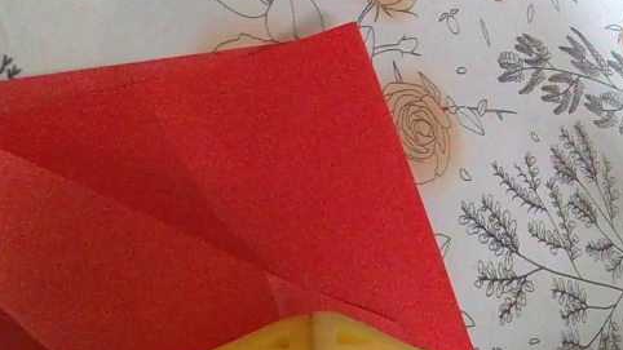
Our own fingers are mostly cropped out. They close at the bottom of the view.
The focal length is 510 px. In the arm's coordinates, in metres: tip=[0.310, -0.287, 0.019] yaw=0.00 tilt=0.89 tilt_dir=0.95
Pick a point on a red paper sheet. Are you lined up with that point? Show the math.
Red paper sheet: at (184, 182)
Going straight down, the gripper lands at: (297, 338)
Offset right in the picture ~ -0.026 m
Offset up in the picture ~ 0.028 m
Picture right, in the arm's axes = (cos(yaw), sin(yaw)) = (cos(0.00), sin(0.00)) = (1.000, 0.000)
Picture up, in the arm's axes = (-sin(yaw), cos(yaw)) = (0.000, 1.000)
Move = offset right * picture right + offset up * picture up = -0.026 * (1.000, 0.000) + 0.028 * (0.000, 1.000) = (-0.026, 0.028) m
Target = tip + move = (0.310, -0.287) + (-0.026, 0.028) = (0.284, -0.259) m
Distance to move = sqrt((-0.026)**2 + 0.028**2) = 0.038 m
Lined up (within 0.02 m)? 0.038 >= 0.02, so no
